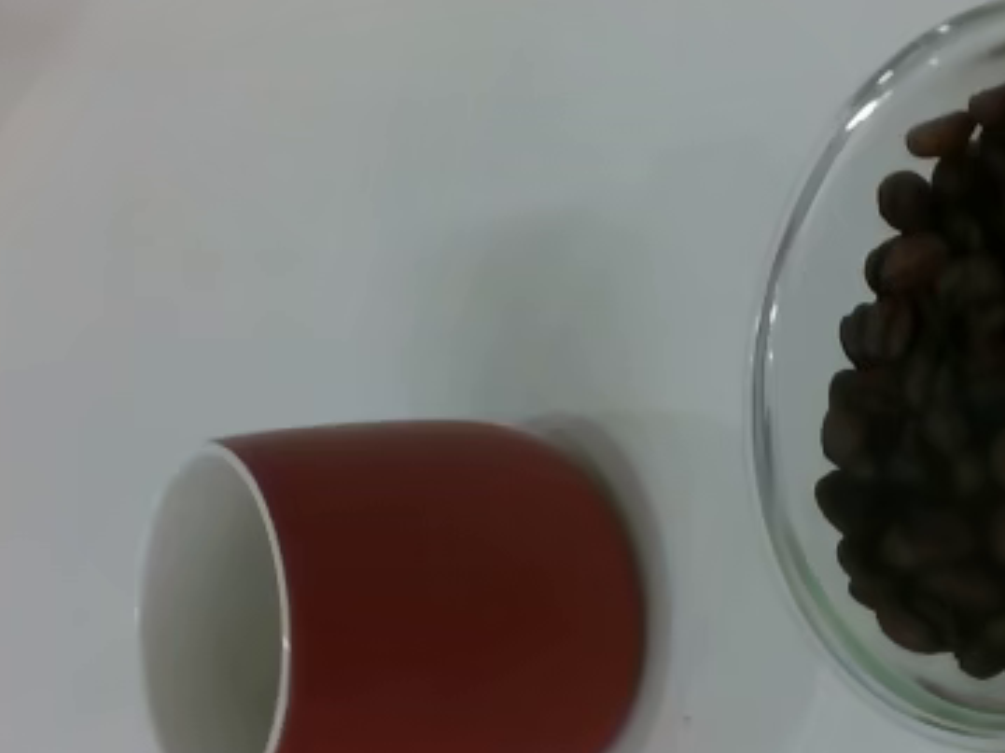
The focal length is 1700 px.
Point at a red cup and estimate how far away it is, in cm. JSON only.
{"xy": [396, 617], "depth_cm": 34.0}
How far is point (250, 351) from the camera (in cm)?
54.9
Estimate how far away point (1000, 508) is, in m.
0.212
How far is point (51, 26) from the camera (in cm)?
69.0
